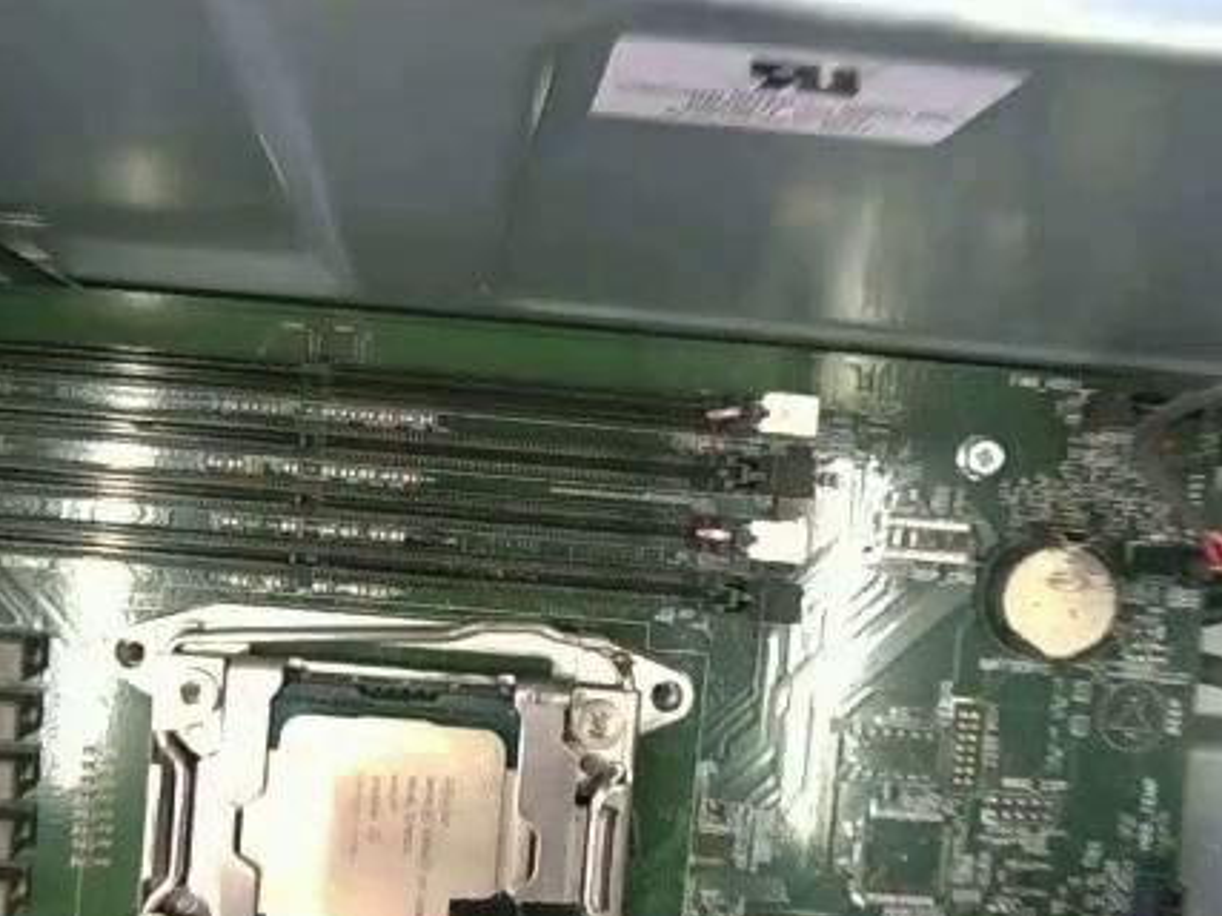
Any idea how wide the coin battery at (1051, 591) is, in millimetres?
about 23 millimetres
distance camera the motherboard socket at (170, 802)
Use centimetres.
about 19.7 centimetres
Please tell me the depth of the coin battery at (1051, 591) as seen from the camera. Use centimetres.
about 19.8 centimetres
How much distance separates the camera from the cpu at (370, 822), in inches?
about 7.7 inches
